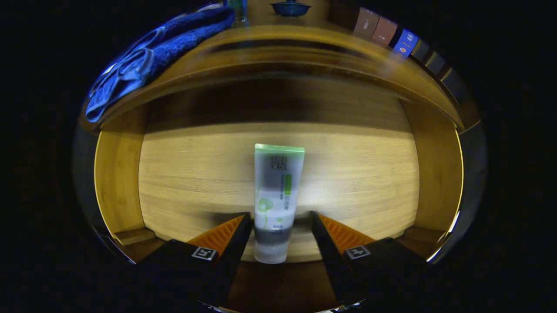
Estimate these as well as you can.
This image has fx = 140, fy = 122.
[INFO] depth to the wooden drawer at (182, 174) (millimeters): 153
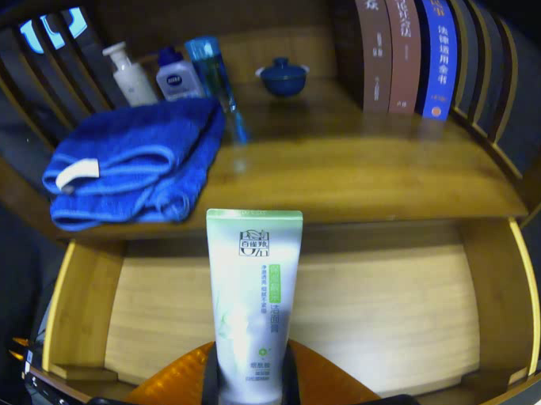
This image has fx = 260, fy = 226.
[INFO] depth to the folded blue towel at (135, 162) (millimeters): 212
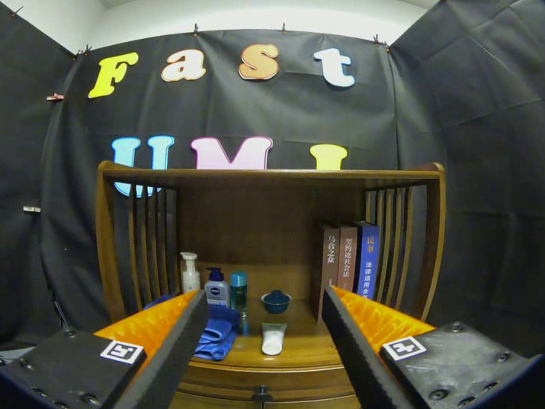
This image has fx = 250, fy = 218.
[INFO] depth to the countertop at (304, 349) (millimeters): 411
